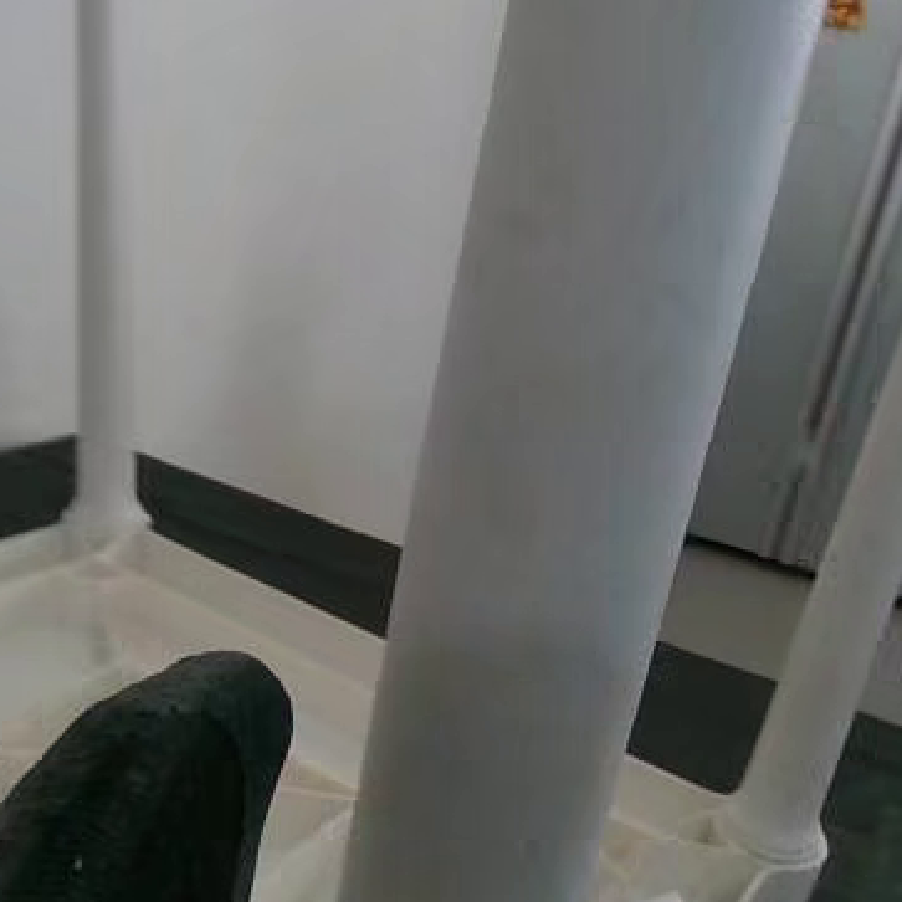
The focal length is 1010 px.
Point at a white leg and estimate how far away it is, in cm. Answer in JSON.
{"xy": [649, 78], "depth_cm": 8.7}
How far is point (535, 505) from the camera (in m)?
0.097
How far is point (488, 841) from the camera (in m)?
0.106
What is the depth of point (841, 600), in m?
0.432
